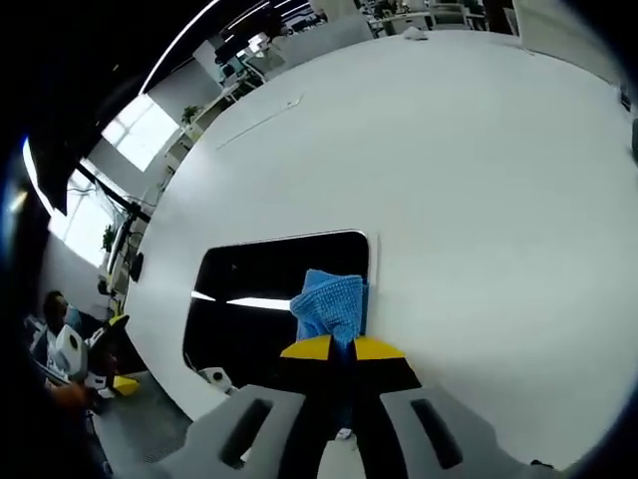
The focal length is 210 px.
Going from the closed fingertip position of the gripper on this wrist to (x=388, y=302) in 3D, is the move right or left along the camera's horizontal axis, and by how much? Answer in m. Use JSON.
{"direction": "right", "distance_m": 0.027}

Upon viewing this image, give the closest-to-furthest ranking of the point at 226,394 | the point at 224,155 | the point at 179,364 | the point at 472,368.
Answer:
1. the point at 472,368
2. the point at 226,394
3. the point at 179,364
4. the point at 224,155

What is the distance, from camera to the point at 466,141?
0.520 ft

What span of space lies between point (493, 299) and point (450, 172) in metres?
0.111

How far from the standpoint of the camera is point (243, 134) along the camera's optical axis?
430 millimetres

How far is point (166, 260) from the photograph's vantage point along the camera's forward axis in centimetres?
32.8

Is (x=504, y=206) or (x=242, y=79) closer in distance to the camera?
(x=504, y=206)

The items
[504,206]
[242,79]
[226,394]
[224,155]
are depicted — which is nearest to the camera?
[504,206]

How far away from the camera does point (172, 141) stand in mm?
3571

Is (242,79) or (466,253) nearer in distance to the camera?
(466,253)

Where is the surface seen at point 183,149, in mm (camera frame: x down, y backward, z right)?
(-2156, -3591, -3387)

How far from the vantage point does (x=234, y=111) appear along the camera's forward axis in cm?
69.4

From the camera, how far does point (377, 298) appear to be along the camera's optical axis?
137 millimetres

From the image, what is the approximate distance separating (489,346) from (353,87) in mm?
418

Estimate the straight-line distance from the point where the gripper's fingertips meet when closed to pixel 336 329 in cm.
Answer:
3.0

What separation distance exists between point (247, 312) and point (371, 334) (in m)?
0.114

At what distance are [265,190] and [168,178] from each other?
5315 millimetres

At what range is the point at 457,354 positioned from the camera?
0.326 feet

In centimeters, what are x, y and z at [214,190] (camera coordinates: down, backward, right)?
(-9.9, -34.3, -21.9)

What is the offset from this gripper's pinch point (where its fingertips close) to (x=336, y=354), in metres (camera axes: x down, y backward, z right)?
(0.001, 0.032, -0.009)

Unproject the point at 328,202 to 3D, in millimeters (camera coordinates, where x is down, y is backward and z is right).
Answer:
(-39, -197, -2)

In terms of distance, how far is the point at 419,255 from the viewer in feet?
0.453

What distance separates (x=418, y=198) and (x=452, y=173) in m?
0.042

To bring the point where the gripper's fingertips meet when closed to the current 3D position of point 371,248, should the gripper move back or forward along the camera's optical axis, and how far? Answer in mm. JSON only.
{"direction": "forward", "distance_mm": 28}

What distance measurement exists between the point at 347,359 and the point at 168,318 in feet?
1.045

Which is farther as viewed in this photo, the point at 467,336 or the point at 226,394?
the point at 226,394

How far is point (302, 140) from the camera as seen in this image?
0.906 feet
